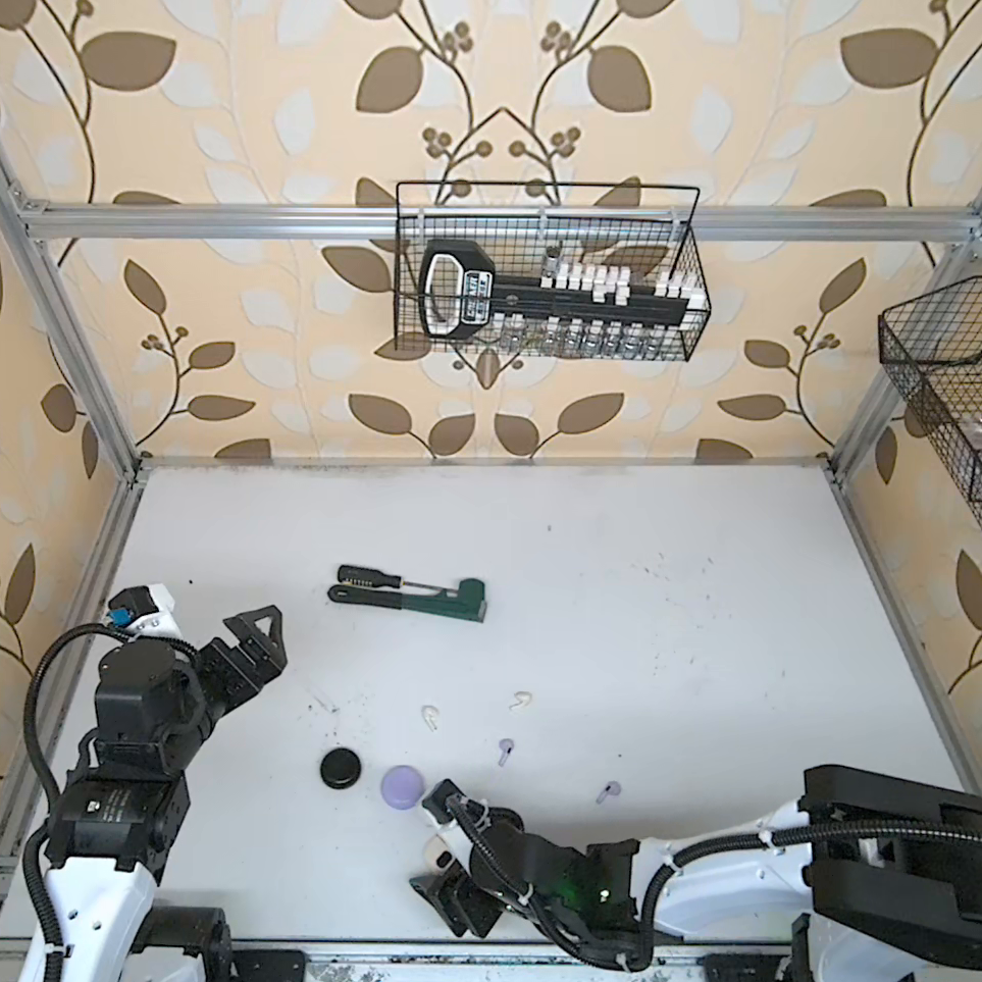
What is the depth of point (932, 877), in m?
0.455
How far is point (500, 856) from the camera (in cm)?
62.8
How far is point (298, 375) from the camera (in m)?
1.130
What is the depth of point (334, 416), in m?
1.196
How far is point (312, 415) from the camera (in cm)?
119.5
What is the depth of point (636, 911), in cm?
58.9
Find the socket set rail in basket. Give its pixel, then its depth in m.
(569, 304), 0.846 m
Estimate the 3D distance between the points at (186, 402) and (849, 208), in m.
0.956
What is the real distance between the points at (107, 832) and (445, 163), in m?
0.786
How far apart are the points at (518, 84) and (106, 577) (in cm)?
85.7
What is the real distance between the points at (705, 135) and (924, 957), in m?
0.826
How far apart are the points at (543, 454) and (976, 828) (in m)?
0.866
